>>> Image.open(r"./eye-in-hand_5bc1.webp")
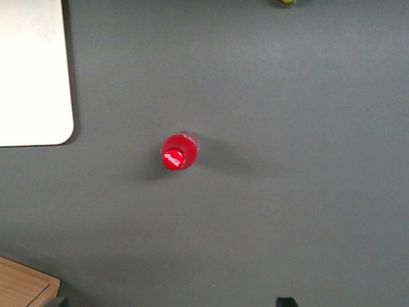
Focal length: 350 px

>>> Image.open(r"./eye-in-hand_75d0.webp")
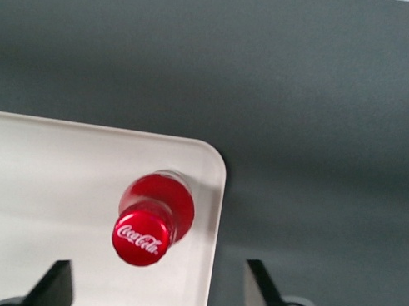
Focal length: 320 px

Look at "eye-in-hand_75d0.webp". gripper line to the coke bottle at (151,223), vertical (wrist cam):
1.5 centimetres up
